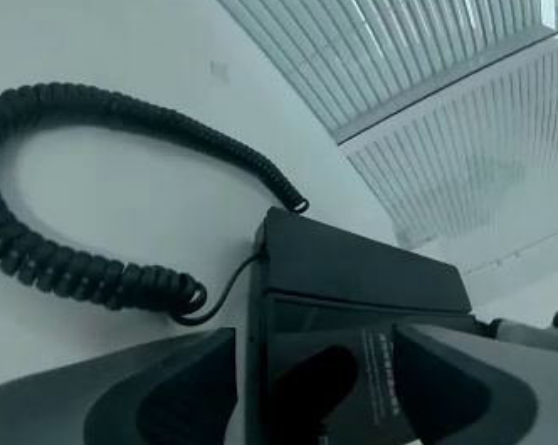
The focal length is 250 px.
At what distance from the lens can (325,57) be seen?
0.344 metres

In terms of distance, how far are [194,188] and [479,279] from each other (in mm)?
1560

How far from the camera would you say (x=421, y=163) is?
50.1 cm

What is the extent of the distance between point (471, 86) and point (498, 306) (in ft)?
6.746

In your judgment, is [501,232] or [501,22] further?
[501,232]

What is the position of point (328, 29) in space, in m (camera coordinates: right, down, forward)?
(0.066, -0.283, 0.307)

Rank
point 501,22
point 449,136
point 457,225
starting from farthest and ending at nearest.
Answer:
point 457,225, point 449,136, point 501,22

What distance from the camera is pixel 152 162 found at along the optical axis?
117 mm

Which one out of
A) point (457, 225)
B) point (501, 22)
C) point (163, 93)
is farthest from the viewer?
point (457, 225)

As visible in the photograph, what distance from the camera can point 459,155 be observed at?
18.73 inches

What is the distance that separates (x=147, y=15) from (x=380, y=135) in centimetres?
39.5

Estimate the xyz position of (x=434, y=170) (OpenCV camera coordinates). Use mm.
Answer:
(360, -120, 515)

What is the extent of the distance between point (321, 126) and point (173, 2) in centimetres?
28.8

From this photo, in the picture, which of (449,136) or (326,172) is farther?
(449,136)

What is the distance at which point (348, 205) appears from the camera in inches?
14.07

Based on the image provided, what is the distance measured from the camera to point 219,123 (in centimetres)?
16.9

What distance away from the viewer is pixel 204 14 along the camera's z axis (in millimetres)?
205

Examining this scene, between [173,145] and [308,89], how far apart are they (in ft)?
1.090

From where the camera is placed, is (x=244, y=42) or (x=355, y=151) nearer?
(x=244, y=42)

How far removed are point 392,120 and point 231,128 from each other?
335 mm

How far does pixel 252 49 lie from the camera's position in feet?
0.890

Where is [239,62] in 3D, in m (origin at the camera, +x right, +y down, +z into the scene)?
(-0.043, -0.161, 0.230)

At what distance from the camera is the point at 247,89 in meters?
0.222
